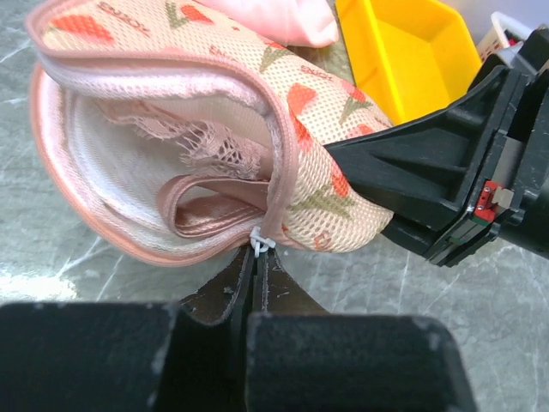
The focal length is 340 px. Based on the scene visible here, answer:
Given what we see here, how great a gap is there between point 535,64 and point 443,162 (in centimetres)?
10.4

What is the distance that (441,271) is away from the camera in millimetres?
399

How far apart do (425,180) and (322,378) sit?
152 mm

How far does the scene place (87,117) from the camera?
13.6 centimetres

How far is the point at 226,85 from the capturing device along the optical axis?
0.386ft

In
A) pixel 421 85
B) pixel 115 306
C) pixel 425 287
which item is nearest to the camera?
pixel 115 306

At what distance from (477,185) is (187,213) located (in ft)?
0.416

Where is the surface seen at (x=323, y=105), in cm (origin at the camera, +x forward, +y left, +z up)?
(19.6, -3.0, 6.0)

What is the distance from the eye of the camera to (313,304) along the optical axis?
80mm

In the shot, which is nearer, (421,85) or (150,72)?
(150,72)

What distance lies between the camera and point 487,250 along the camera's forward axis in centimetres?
46.1

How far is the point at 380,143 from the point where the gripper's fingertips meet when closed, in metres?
0.081

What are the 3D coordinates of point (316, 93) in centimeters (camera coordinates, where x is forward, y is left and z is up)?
(19.9, -2.5, 6.8)

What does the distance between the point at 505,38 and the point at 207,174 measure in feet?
1.925

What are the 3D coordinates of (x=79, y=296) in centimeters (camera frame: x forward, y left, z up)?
(22.1, 12.9, -5.9)

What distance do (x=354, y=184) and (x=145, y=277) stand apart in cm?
16.9

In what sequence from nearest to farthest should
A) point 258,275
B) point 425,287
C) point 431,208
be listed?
point 258,275 < point 431,208 < point 425,287

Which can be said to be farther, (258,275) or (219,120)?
(219,120)

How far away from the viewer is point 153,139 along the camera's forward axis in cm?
13.9

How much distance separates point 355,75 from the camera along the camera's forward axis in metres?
0.449

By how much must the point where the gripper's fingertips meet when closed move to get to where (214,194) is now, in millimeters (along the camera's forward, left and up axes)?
(2, 20, 24)

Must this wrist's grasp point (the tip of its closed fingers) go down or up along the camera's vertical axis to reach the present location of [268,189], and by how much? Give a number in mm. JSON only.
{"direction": "up", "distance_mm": 25}

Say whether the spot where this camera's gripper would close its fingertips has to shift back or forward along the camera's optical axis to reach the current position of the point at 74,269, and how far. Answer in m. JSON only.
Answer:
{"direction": "forward", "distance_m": 0.076}

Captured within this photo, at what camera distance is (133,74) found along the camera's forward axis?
11.8 cm

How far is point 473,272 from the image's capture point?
428 mm

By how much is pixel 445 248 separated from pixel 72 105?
7.29 inches

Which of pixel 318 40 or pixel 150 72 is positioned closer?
pixel 150 72
